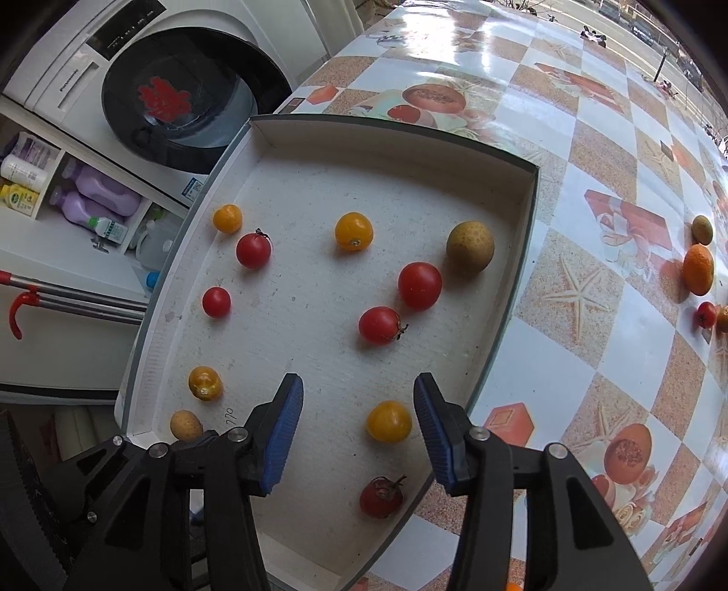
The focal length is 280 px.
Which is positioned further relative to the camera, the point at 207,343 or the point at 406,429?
the point at 207,343

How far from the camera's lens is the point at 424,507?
0.427 ft

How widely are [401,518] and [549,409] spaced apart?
0.098m

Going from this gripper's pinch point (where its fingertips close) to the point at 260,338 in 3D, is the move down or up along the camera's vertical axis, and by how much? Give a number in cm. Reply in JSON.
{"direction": "up", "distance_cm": 1.9}

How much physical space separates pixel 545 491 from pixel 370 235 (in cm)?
14.0

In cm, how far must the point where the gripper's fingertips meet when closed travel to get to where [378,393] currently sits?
2.1

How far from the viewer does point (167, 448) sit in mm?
65

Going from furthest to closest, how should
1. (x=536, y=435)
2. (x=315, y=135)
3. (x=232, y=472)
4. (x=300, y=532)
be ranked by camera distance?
(x=315, y=135) → (x=300, y=532) → (x=536, y=435) → (x=232, y=472)

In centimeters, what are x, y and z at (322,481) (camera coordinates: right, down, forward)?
(-2.0, 10.2, 14.4)

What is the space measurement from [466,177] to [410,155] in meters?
0.038

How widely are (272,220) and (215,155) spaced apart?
63.4 centimetres

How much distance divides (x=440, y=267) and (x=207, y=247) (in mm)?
173

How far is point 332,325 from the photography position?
158 millimetres

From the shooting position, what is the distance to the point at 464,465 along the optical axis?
0.066 metres

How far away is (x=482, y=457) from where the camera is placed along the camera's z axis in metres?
0.065

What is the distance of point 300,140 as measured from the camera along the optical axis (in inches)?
6.97

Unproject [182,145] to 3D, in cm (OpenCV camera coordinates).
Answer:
(-46.7, -44.4, 54.3)

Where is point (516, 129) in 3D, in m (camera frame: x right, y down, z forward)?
(0.119, -0.135, 0.150)

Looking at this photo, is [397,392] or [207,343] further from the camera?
[207,343]

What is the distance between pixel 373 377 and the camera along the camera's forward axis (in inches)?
5.79

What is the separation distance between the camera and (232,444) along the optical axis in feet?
0.233

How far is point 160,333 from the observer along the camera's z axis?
0.590 feet

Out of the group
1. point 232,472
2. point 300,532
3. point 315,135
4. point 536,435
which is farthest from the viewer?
point 315,135

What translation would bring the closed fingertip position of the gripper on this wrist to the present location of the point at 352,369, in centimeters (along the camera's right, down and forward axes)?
(-0.4, -0.4, 2.1)

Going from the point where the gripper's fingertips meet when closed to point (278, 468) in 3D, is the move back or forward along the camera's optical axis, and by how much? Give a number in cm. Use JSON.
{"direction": "back", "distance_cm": 5.2}

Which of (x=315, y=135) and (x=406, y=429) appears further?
(x=315, y=135)

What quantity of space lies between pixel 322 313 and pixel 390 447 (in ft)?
0.278
